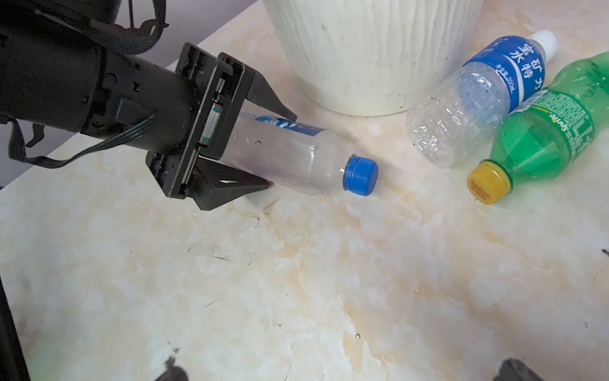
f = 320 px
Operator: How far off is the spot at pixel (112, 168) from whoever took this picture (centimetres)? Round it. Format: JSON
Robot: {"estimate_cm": 41}
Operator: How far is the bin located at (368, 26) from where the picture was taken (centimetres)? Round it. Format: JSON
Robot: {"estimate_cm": 25}
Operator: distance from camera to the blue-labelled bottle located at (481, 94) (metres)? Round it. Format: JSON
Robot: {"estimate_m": 0.25}
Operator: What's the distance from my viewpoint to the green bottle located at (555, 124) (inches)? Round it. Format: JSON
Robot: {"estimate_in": 9}
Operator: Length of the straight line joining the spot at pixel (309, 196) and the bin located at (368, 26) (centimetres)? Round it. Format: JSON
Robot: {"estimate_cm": 15}
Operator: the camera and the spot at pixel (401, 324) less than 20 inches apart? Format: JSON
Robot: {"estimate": true}
